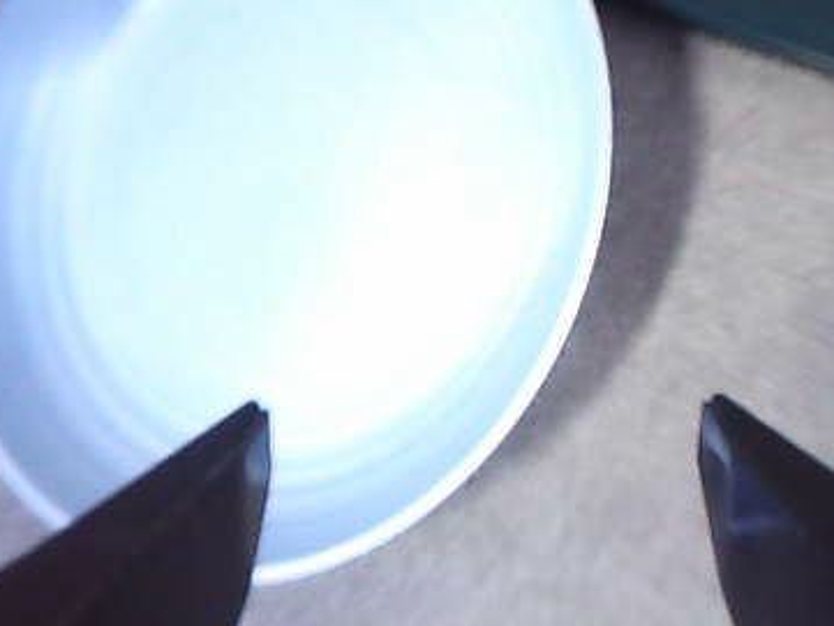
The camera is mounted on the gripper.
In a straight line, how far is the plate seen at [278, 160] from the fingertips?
177mm
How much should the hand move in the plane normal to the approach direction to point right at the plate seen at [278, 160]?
57mm left and 26mm down
